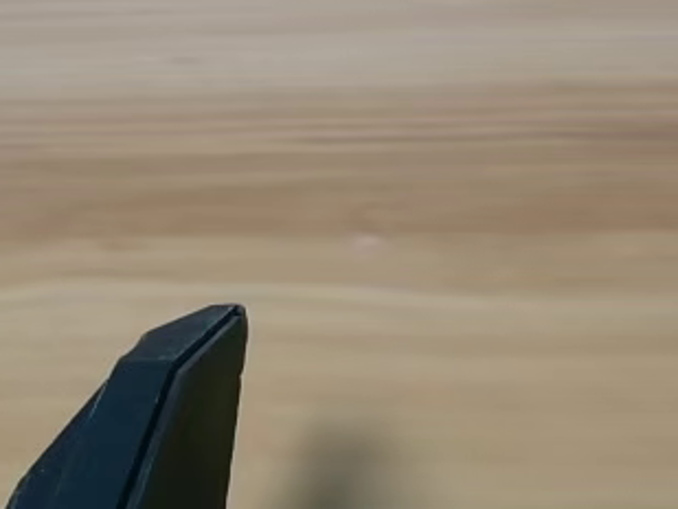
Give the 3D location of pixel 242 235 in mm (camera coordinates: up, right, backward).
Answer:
(4, -21, -193)

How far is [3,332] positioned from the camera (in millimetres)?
176

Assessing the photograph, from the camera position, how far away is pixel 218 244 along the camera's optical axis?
191 mm

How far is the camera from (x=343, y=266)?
182 millimetres

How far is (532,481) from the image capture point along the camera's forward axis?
0.14 metres

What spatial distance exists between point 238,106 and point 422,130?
51 millimetres

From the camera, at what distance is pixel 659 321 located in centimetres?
16.0

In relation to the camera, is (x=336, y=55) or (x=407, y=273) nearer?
(x=407, y=273)

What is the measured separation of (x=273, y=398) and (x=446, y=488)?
0.04 metres

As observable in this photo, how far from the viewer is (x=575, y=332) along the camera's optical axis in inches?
6.33

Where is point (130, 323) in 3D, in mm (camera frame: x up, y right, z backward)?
(-14, -41, -175)

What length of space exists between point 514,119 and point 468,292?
0.07 meters

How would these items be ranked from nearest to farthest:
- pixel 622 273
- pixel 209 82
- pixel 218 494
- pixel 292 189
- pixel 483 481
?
pixel 218 494 < pixel 483 481 < pixel 622 273 < pixel 292 189 < pixel 209 82

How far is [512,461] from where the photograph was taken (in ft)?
0.46

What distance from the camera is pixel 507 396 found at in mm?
151

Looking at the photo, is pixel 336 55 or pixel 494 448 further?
pixel 336 55

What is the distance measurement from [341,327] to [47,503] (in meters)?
0.09

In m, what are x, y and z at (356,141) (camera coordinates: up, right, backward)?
(0.028, 0.005, -0.218)

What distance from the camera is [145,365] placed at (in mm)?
101

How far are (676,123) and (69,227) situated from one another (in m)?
0.15

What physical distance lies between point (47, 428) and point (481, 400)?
77 millimetres

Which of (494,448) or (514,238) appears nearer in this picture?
(494,448)

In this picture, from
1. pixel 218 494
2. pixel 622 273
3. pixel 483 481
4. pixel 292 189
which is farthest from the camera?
pixel 292 189
